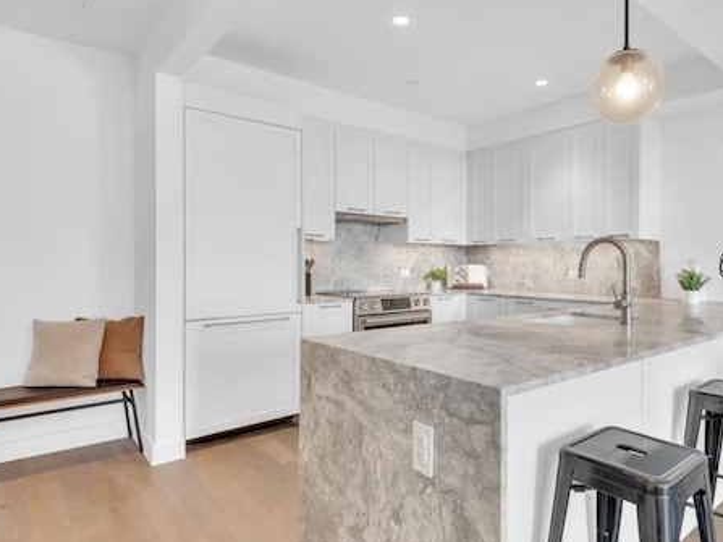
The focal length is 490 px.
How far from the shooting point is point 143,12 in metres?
2.99

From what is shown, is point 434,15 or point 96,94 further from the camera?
point 96,94

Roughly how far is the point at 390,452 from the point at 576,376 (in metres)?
0.60

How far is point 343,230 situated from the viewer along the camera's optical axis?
4829 mm

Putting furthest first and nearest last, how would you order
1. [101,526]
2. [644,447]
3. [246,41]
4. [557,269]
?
1. [557,269]
2. [246,41]
3. [101,526]
4. [644,447]

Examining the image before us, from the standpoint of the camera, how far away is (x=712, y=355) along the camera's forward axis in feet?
6.92

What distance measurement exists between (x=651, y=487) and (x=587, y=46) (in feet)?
9.75

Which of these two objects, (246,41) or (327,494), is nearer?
(327,494)

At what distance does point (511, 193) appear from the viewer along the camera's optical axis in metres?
4.76

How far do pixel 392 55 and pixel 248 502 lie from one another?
2957 mm

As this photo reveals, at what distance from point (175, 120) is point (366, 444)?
2525 mm

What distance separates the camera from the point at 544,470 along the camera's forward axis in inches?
52.4

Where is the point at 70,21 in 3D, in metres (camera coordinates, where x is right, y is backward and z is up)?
(-1.74, -3.17, 1.51)

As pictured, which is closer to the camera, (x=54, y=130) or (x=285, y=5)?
(x=285, y=5)

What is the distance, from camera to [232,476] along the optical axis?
2.97 metres

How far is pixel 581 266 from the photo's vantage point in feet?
7.43

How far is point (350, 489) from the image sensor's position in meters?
1.67

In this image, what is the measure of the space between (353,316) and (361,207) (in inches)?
40.3

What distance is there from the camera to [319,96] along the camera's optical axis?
4.20 m

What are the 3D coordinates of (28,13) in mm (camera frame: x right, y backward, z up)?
(-1923, -3089, 1506)

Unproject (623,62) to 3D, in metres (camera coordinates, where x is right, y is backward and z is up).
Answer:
(0.99, -1.73, 0.79)

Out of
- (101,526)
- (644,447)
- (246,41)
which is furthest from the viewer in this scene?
(246,41)

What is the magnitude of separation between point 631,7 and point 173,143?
2.86m
